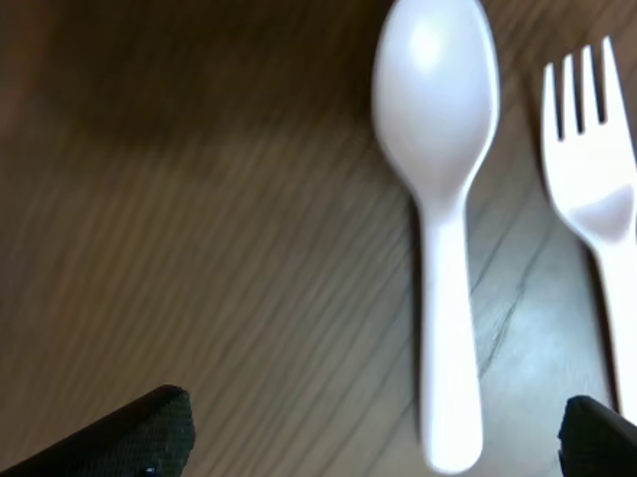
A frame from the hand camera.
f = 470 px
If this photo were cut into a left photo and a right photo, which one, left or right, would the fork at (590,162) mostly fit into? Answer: right
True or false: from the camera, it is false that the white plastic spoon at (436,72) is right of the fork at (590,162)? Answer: true
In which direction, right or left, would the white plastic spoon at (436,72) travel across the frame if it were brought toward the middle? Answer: left
